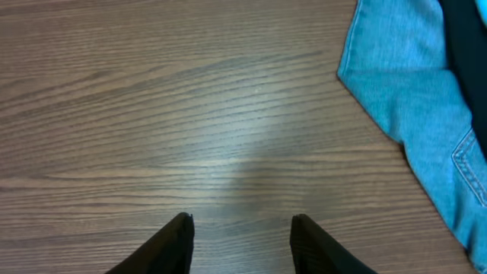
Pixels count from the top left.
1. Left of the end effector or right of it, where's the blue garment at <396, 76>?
right
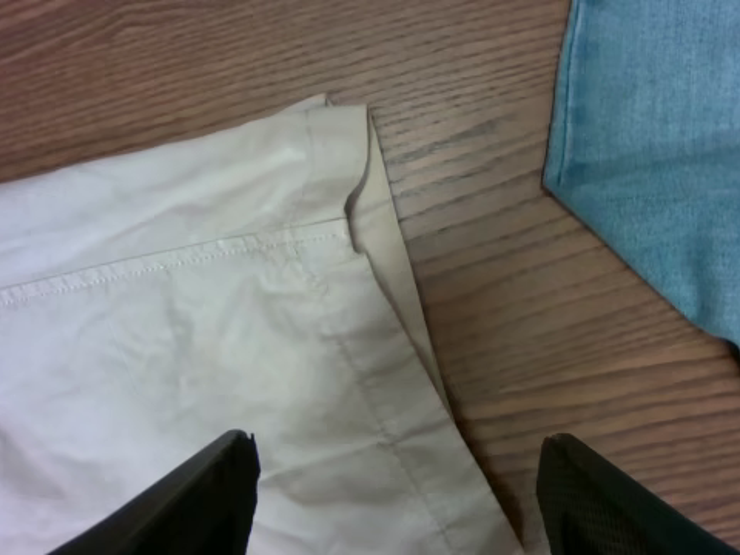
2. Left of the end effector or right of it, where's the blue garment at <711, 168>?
right
